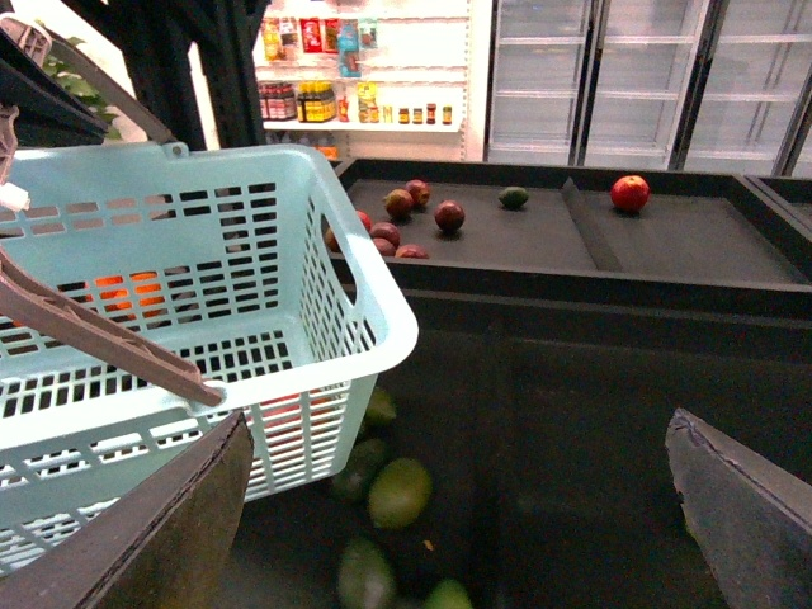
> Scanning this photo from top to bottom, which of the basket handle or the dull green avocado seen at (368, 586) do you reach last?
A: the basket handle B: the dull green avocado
B
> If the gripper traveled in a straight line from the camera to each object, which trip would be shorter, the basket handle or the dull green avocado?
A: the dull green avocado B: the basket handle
B
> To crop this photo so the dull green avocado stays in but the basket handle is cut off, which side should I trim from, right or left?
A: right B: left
B
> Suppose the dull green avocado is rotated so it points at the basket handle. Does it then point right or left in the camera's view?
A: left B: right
A
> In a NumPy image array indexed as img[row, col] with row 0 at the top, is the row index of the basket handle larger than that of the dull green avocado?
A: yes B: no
B
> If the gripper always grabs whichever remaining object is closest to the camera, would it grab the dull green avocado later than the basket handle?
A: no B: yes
B
